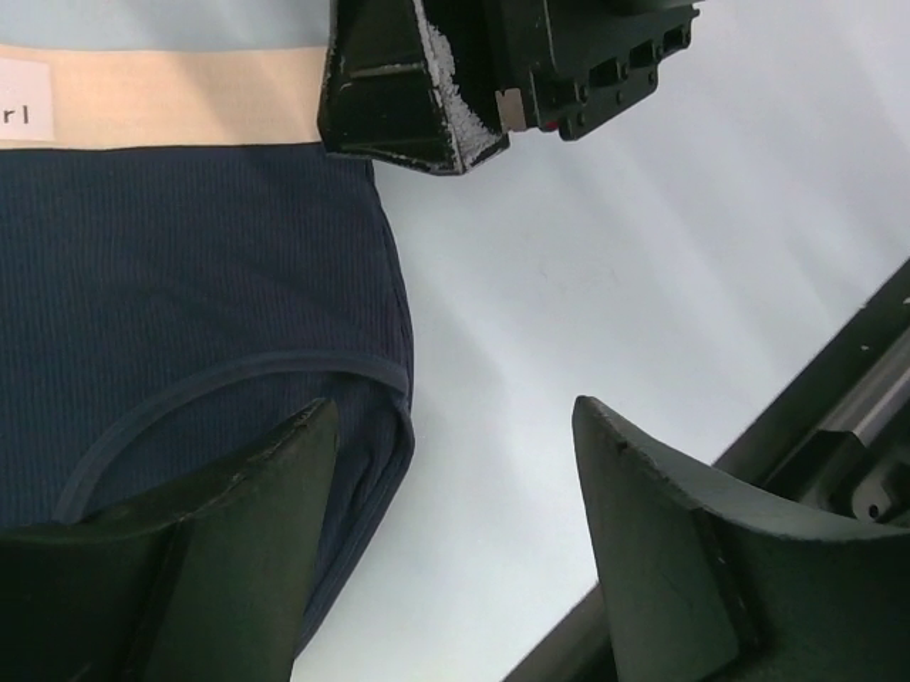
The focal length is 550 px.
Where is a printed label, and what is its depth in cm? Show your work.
Position in the image: (26, 100)
Edges: (27, 61), (27, 139)
Apparent span = 139 - 61 = 78 px
Actual span ≈ 2.6 cm
Distance = focal length · actual span / apparent span = 550 · 2.6 / 78 = 18.3 cm
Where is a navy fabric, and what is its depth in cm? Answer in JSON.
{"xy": [194, 291], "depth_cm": 18.4}
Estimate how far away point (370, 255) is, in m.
0.201
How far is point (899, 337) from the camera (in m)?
0.285
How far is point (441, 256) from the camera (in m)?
0.215
